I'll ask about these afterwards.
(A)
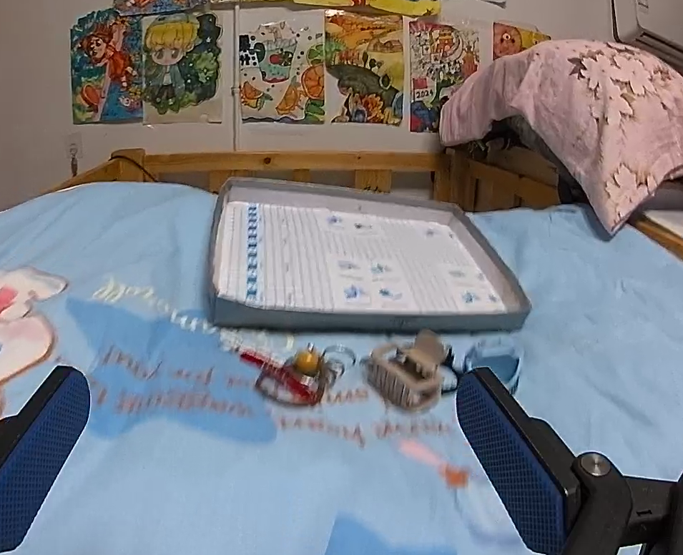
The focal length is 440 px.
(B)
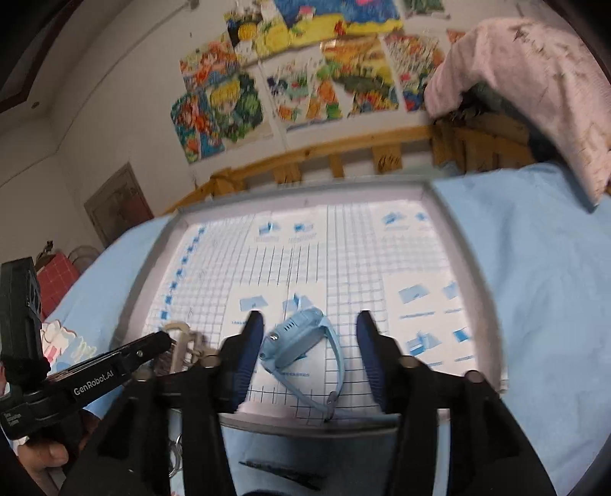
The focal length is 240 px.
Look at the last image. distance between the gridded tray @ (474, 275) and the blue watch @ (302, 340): 154mm.
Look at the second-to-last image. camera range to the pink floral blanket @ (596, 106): 694mm.
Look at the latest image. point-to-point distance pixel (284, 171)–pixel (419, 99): 705mm.
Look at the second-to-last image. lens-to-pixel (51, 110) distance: 1145mm.
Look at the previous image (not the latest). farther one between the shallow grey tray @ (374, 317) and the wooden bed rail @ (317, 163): The wooden bed rail.
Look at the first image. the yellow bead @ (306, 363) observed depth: 359mm.
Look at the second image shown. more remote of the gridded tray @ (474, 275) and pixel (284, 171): Pixel (284, 171).
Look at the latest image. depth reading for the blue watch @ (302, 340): 152mm.
